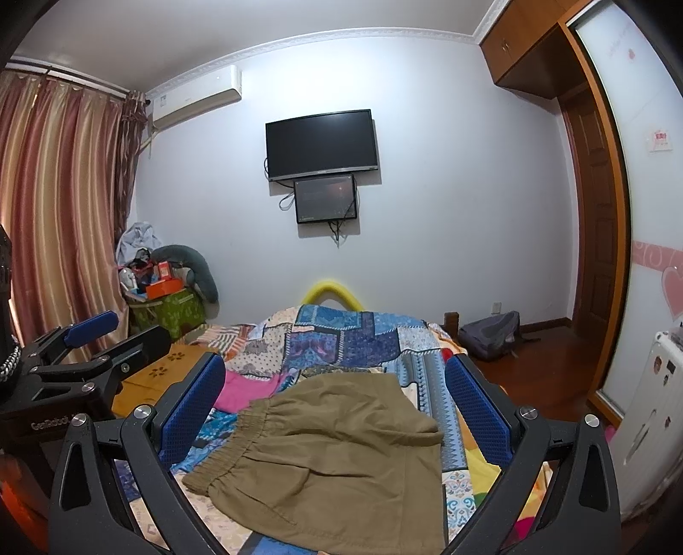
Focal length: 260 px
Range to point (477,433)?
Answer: Around 8.5 cm.
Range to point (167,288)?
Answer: Around 151.7 cm.
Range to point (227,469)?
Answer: Around 30.4 cm.
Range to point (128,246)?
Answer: Around 165.7 cm.
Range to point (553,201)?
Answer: Around 151.7 cm.
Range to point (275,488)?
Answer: Around 27.6 cm.
